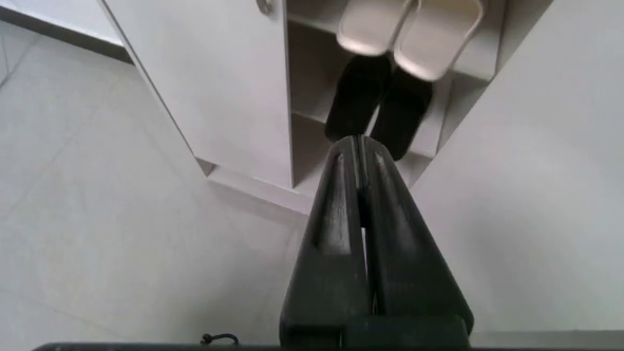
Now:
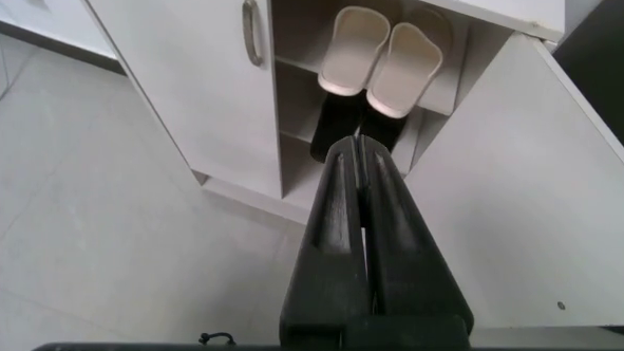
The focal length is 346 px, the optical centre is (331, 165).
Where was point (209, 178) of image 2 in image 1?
[216, 167]
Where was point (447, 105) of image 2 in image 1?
[487, 68]
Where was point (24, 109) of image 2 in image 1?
[25, 98]
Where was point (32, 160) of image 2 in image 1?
[30, 150]
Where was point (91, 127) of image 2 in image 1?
[92, 116]
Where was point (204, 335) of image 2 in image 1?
[206, 336]
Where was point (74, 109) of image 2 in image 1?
[75, 98]
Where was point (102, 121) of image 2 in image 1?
[105, 110]
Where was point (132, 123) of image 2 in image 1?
[135, 112]
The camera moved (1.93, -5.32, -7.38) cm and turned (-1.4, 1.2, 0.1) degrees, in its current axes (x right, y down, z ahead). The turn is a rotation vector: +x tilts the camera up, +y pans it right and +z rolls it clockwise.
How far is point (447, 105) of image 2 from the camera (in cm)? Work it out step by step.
Same point in image 1: (487, 68)
Lens distortion: small
Corrected for the turn = (487, 68) rotated by (1.4, -1.2, -0.1) degrees = (479, 59)
Disparity in y = 59 − 105 = -46 px
Pixels from centre = 59 − 165 = -106 px
Depth = (focal length × move down − pixels from centre × move ahead) / disparity = (346 × (-5.32) − (-106) × (-7.38)) / (-46) = (-1840.72 − 782.28) / (-46) = -2623 / (-46) = 57.0 cm
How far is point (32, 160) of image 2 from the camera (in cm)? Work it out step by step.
Same point in image 1: (30, 150)
Lens distortion: small
Corrected for the turn = (30, 150) rotated by (1.4, -1.2, -0.1) degrees = (17, 142)
Disparity in y = 142 − 160 = -18 px
Pixels from centre = 142 − 165 = -23 px
Depth = (focal length × move down − pixels from centre × move ahead) / disparity = (346 × (-5.32) − (-23) × (-7.38)) / (-18) = (-1840.72 − 169.74) / (-18) = -2010.46 / (-18) = 111.7 cm
